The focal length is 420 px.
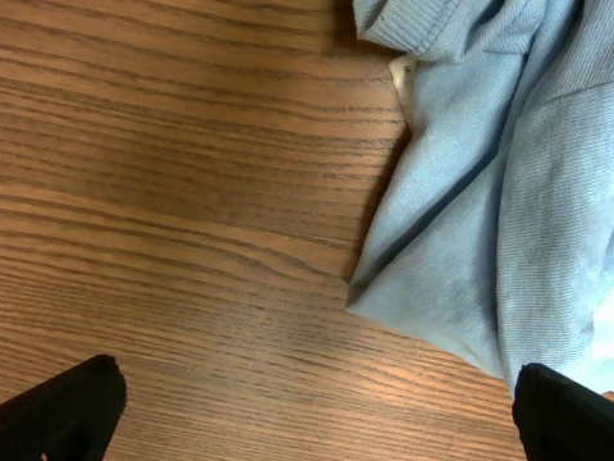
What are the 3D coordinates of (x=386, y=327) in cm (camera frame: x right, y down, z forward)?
(3.4, 4.1, 17.7)

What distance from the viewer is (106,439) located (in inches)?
3.58

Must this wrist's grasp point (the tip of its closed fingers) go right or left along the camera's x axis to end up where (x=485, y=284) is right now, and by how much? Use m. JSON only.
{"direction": "right", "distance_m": 0.059}

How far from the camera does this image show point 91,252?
0.583ft

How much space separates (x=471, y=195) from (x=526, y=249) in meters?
0.025

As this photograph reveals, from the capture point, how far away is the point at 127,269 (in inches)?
7.04

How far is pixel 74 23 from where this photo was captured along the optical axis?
0.151 meters

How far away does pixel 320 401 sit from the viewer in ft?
0.628

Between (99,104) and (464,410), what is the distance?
0.201 meters

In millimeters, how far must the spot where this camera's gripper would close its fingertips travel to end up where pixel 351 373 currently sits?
97

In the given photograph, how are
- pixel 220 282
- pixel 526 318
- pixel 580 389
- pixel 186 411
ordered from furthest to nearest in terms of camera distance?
pixel 186 411, pixel 220 282, pixel 526 318, pixel 580 389

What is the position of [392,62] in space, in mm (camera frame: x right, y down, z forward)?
(30, -58, 143)

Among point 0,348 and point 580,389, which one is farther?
point 0,348

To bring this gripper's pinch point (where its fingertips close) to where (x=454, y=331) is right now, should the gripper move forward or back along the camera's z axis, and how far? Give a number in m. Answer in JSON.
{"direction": "forward", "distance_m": 0.052}

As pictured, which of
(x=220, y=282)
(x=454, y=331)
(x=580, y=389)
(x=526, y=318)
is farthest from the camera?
(x=220, y=282)

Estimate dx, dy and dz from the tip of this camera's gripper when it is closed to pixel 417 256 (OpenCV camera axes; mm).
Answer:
(37, -25, 52)

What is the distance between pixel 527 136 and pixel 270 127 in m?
0.088

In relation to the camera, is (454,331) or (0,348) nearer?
(454,331)

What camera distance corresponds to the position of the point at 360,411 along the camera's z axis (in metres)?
0.192

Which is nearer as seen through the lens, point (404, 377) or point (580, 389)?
point (580, 389)

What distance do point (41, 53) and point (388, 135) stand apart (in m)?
0.131

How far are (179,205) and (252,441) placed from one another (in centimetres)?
12.0

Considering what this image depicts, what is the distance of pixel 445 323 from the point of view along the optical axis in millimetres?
148

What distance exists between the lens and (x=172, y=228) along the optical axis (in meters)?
0.171

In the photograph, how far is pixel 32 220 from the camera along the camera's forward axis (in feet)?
0.575

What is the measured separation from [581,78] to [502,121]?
0.024 meters

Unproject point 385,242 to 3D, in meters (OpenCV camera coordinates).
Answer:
(0.030, 0.005, 0.158)
